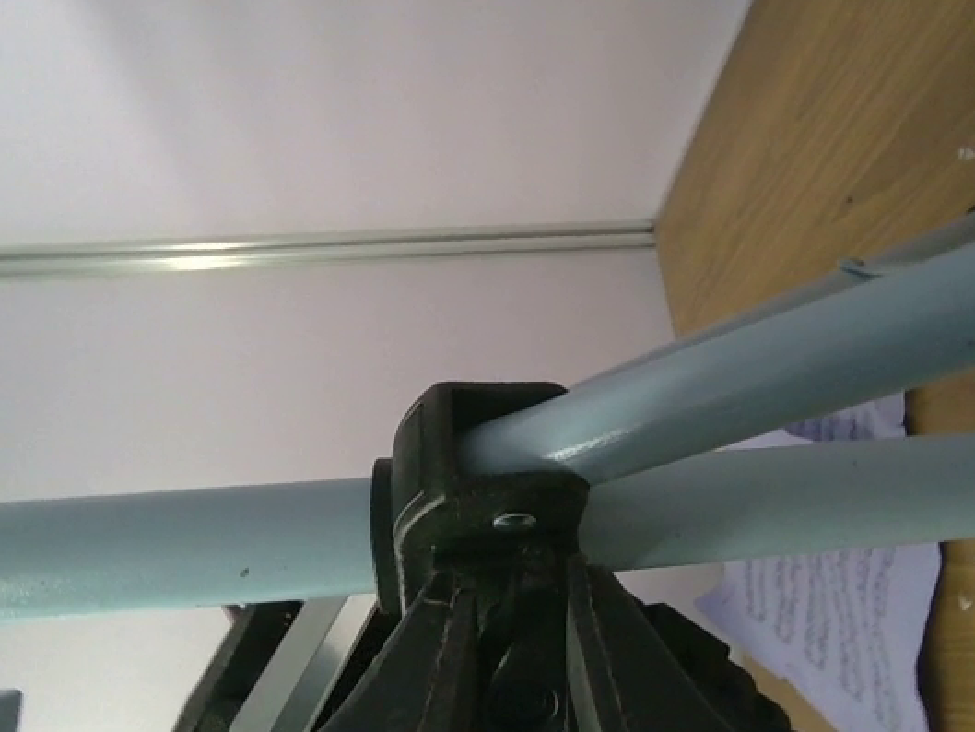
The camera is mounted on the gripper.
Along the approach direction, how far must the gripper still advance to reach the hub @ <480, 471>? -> Still 0.7 cm.
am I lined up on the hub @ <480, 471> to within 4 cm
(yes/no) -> yes
